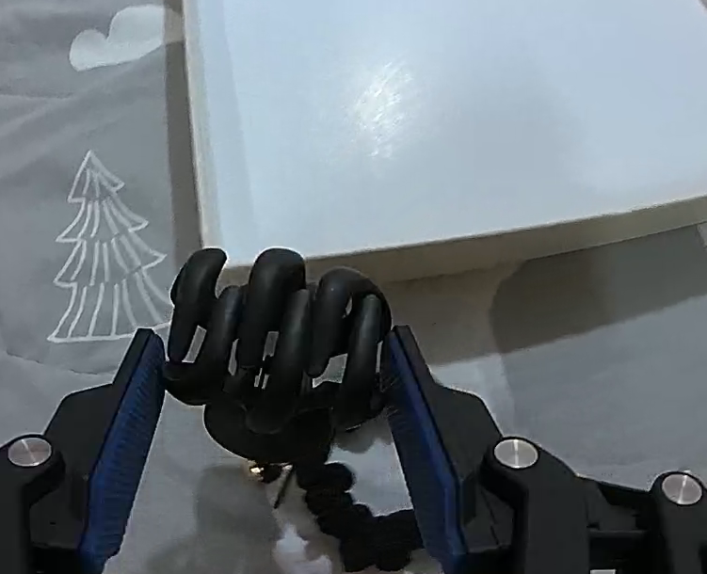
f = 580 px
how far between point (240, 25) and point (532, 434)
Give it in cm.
My estimate is 21.8 centimetres.
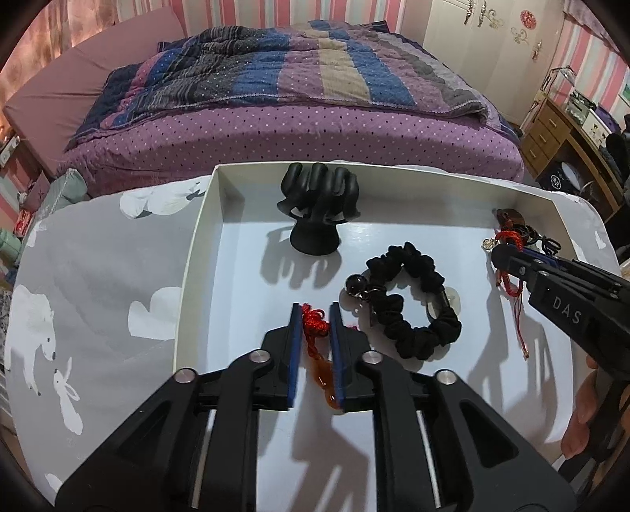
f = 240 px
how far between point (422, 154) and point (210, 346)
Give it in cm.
My estimate is 88.7 centimetres.
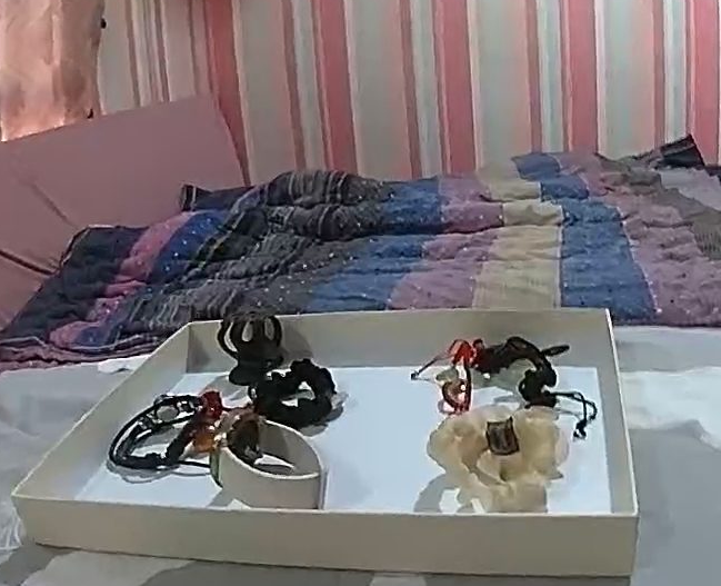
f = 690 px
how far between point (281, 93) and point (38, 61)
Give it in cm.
My estimate is 129.7 centimetres.
